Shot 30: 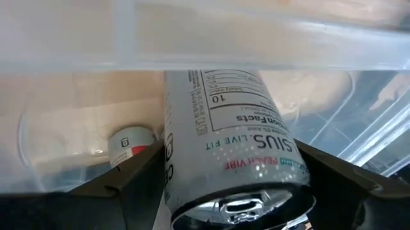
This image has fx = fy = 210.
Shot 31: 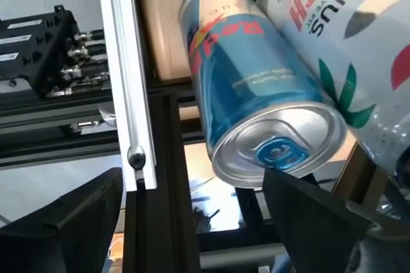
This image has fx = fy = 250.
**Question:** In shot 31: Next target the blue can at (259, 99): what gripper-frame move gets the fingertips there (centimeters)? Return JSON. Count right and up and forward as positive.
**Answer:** {"right_cm": 2.4, "up_cm": 3.6, "forward_cm": 0.0}

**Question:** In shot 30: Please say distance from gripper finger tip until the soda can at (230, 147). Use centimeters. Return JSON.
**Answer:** {"result_cm": 3.8}

